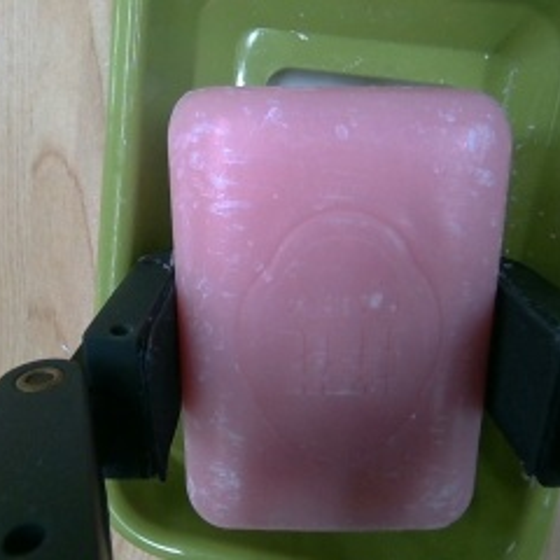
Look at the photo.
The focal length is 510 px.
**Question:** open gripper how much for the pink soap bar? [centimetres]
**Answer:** About 4.5 centimetres

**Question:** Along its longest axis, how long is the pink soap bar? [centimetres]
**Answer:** About 6.6 centimetres

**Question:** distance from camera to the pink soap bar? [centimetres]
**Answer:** About 6.5 centimetres

